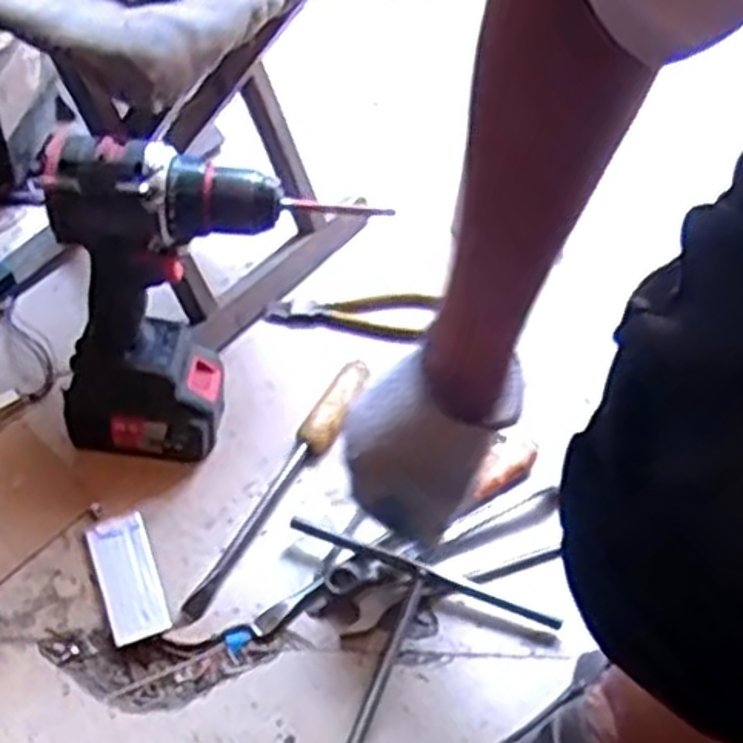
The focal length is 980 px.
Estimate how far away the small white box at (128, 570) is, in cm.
68.0
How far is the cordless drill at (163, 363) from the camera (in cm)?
66.4
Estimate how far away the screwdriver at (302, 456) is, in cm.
72.6
